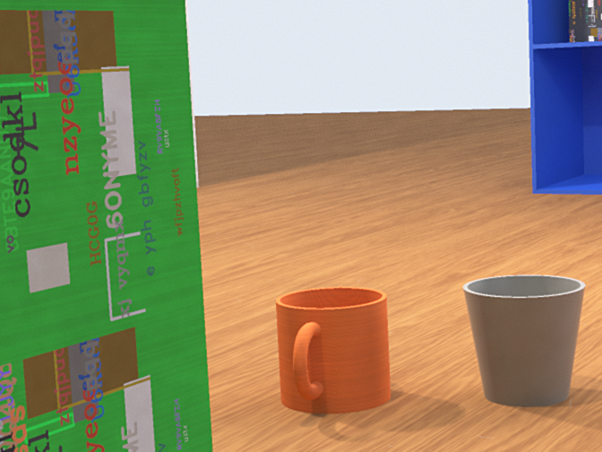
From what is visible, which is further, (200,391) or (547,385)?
(547,385)

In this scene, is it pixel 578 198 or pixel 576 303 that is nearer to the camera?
pixel 576 303

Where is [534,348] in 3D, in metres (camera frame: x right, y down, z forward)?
(0.162, 0.085, 0.848)

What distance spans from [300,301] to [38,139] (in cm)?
50.1

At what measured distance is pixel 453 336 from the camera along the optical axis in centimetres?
108.7

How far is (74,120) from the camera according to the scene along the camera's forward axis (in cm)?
46.1

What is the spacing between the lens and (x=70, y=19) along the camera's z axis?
1.500ft

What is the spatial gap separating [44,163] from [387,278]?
964mm

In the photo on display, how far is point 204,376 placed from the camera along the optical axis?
52.8 cm

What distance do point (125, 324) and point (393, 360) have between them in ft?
1.802

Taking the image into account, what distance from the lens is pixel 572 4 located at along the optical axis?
215.1 centimetres

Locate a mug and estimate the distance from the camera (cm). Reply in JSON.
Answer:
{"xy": [333, 350], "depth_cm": 86.2}

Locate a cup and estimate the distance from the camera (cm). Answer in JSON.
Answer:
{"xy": [525, 336], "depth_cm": 84.6}

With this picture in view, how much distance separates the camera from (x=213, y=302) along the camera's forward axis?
1300 mm

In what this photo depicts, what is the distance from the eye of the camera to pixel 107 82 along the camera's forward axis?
474mm

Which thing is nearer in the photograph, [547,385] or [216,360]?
[547,385]

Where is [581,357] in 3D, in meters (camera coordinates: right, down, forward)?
(0.229, 0.107, 0.992)

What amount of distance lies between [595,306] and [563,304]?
356mm

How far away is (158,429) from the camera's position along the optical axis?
0.505 meters
